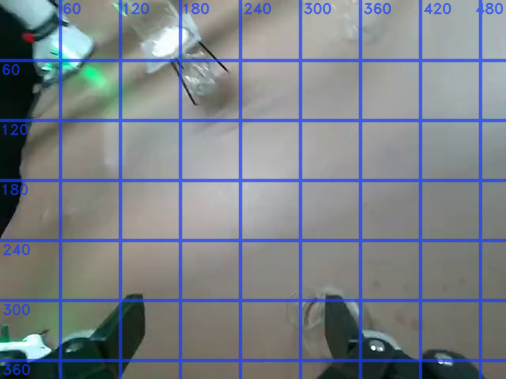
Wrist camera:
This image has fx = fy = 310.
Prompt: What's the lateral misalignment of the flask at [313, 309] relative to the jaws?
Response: Just about 0.088 metres right.

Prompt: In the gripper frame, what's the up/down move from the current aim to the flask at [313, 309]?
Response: I'd say 0.136 metres down.

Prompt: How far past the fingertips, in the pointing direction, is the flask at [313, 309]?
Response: Approx. 0.243 metres.

